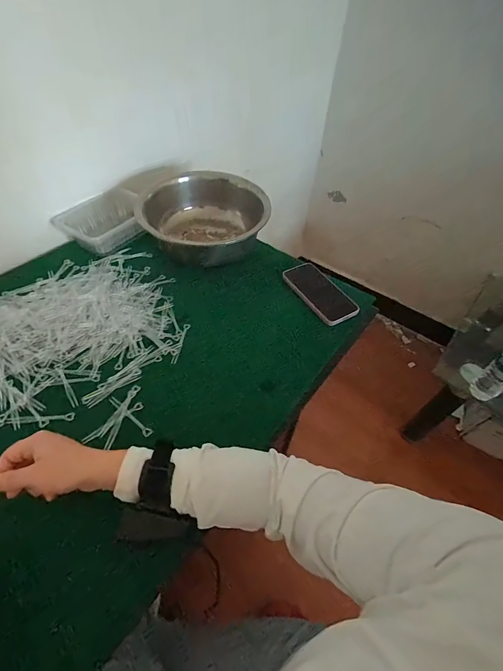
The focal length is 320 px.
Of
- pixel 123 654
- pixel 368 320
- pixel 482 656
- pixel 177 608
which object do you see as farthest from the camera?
pixel 368 320

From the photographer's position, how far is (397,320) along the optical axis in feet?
5.203

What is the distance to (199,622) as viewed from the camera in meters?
0.462

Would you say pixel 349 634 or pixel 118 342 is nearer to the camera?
pixel 349 634

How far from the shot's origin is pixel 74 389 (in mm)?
480

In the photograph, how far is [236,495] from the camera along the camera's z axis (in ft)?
1.149

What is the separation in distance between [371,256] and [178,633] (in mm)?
1486

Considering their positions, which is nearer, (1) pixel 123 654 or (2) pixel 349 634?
(2) pixel 349 634

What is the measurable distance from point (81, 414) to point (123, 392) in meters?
0.061

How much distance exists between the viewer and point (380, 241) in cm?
141.5

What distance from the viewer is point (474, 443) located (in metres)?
1.225

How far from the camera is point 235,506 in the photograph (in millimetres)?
351

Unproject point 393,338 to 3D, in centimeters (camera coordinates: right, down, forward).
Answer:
(68.8, 1.7, 156.6)

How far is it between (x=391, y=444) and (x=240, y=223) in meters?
0.949

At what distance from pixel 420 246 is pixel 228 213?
0.798m

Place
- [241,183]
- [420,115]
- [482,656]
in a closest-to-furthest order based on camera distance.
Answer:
[482,656], [241,183], [420,115]

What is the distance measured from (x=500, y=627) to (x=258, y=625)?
404 millimetres

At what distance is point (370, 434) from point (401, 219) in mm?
836

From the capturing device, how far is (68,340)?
1.718 feet

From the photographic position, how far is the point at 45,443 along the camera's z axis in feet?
1.209

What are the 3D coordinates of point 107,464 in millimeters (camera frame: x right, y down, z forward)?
(-163, 146, 365)

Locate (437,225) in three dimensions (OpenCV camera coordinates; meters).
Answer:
(0.585, -0.345, 1.016)

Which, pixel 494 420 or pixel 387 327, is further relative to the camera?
pixel 387 327
